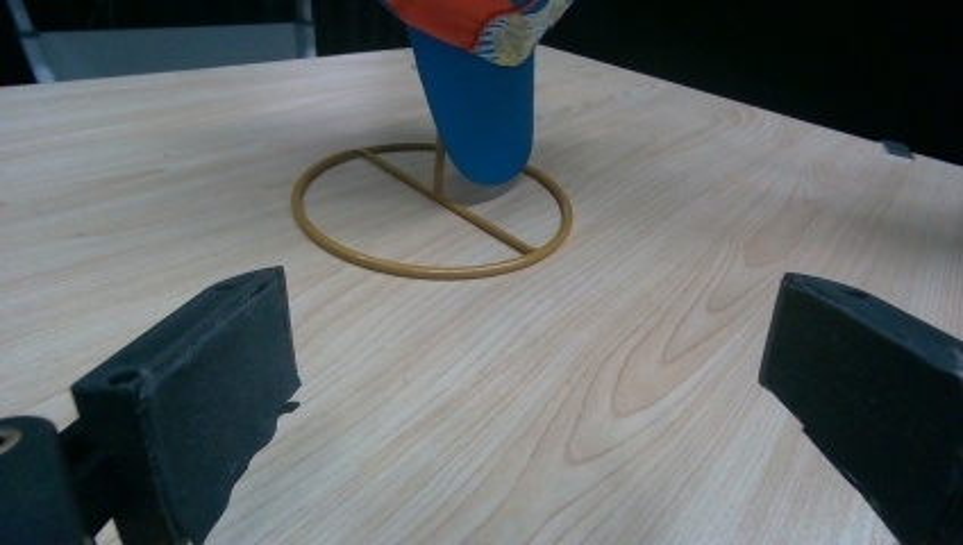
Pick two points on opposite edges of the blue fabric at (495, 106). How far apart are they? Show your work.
Physical span ≈ 5.7 cm
Opposite edges: (430, 106), (532, 106)
Span in pixels = 532 - 430 = 102 px
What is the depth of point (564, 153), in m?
0.376
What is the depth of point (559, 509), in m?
0.142
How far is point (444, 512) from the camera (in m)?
0.138
